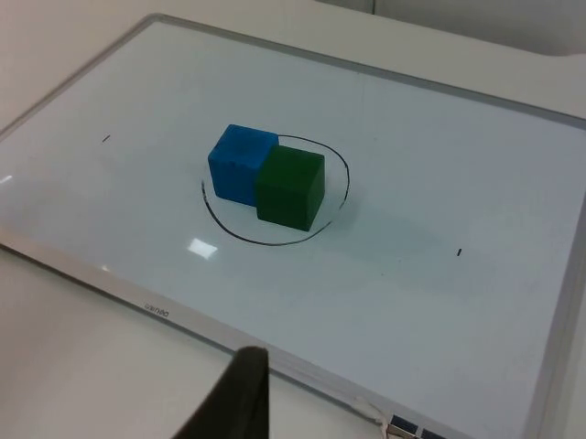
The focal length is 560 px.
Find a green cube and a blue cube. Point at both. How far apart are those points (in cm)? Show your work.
Green cube: pixel (289, 187), depth ≈ 46.4 cm
Blue cube: pixel (236, 157), depth ≈ 48.8 cm
Offset across the image ≈ 5.5 cm
Depth offset = 48.8 - 46.4 = 2.4 cm
Straight-line distance = √(offset across the image² + depth offset²) = √(5.5² + 2.4²) = 6.0 cm
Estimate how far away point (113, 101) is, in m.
0.643
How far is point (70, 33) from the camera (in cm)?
75.0
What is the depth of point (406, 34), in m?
0.711
